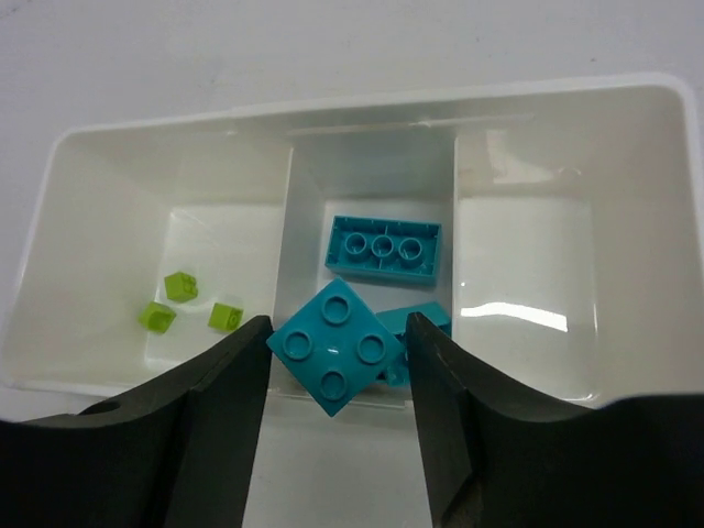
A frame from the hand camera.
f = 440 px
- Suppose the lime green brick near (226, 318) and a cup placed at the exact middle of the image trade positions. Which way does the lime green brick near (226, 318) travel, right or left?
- right
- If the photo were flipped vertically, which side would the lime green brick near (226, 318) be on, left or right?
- left
